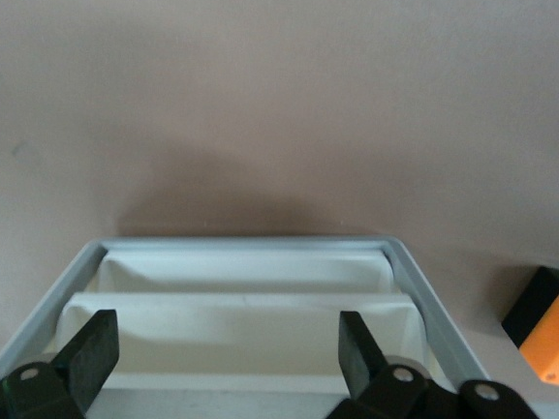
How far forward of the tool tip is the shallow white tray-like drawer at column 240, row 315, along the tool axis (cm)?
Projected onto the approach axis, the distance from the fingertips to the shallow white tray-like drawer at column 240, row 315 comes to 10.6 cm.
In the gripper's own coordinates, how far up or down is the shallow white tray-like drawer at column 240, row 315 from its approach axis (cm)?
For the arm to point straight at the shallow white tray-like drawer at column 240, row 315, its up/down shift in the end effector's frame is 3.8 cm down.
